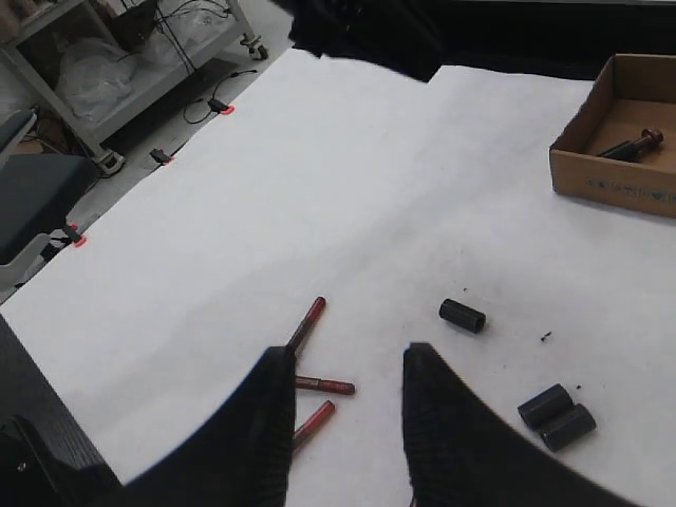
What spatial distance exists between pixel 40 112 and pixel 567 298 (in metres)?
2.356

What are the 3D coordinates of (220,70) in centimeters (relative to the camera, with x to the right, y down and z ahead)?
(-60.2, -77.3, 252.6)

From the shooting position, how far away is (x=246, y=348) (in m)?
0.499

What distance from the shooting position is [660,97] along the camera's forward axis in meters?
0.513

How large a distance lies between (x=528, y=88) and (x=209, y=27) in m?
2.081

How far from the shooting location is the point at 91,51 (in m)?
2.376

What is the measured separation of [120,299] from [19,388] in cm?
13.8

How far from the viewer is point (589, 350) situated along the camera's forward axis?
385 mm

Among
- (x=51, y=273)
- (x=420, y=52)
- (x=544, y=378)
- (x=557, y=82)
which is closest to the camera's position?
(x=420, y=52)

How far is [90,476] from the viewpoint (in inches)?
18.35

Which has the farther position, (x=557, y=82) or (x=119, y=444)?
(x=557, y=82)

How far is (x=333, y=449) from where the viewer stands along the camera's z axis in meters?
0.404

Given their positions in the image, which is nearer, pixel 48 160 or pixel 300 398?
pixel 300 398

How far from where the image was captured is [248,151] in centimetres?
72.7

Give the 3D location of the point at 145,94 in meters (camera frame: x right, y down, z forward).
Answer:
(-0.865, -0.586, 2.265)

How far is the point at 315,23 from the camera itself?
293mm

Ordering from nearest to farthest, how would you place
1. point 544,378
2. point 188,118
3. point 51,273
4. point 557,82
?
point 544,378 → point 557,82 → point 51,273 → point 188,118

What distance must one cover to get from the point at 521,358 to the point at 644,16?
15.66 inches

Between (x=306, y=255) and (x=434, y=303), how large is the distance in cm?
15.8

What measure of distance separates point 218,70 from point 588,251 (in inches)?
94.04

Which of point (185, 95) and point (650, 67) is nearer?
point (650, 67)

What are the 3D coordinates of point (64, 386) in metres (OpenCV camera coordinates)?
(-0.296, 0.166, 0.554)

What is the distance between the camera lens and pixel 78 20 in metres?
2.430
